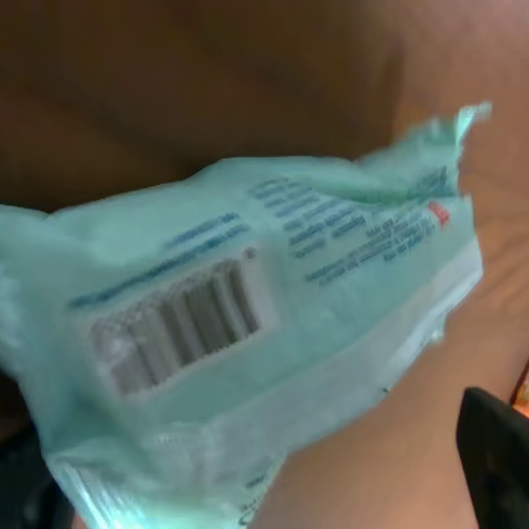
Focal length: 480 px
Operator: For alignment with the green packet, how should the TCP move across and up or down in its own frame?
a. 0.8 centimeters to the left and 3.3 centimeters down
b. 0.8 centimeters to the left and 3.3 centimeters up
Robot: b.
